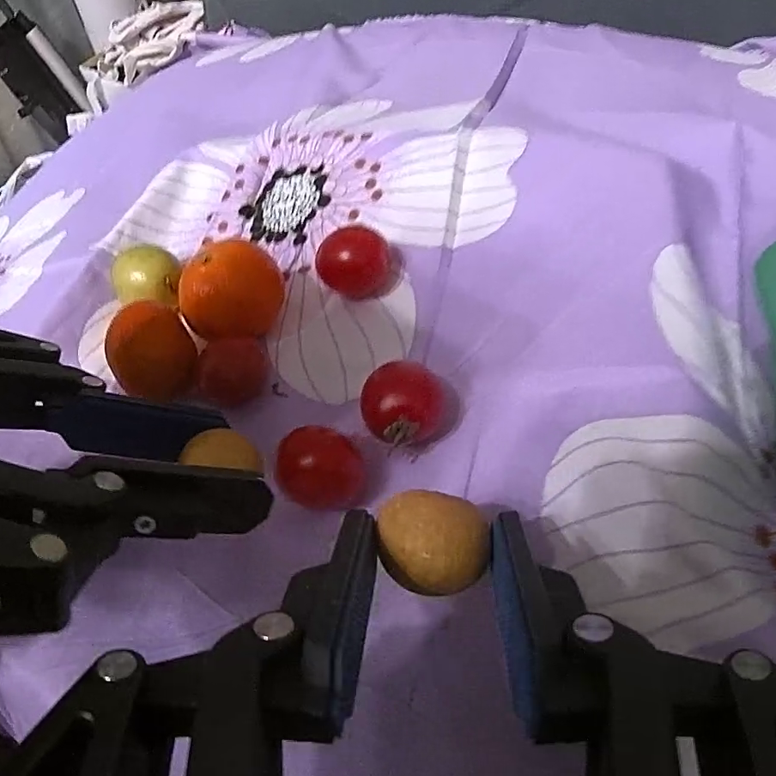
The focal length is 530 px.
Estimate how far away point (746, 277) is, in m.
0.201
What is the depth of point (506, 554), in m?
0.103
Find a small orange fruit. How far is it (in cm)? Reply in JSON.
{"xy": [232, 288], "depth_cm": 19.1}
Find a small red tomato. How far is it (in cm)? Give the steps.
Location: (318, 467)
Opposite edges: (275, 467), (364, 467)
Size in the image = 364 - 275 = 89 px
Real size ≈ 2.6 cm
Depth = focal length · real size / size in the image = 530 · 2.6 / 89 = 15.5 cm
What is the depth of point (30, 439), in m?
0.183
